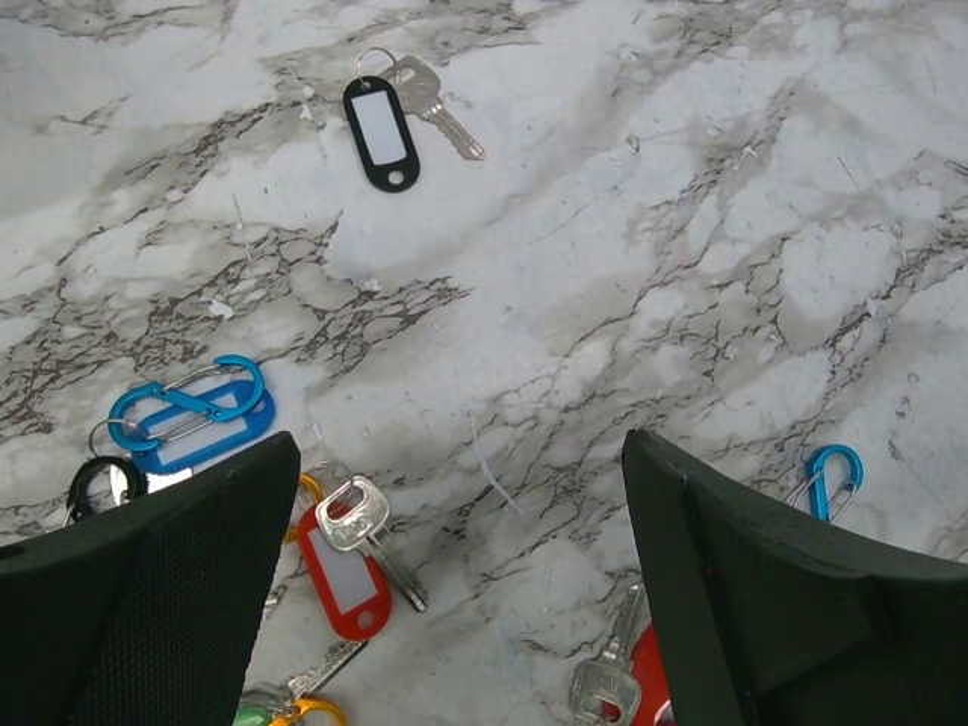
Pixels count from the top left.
If the red tag near column 348, row 578 is towed to the left on screen, is it being pulled toward the blue clip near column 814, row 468?
A) no B) yes

A)

Which way would a fan aimed from the blue clip at the red tag near column 348, row 578 push the air, right or left as seen by the camera?
A) right B) left

B)

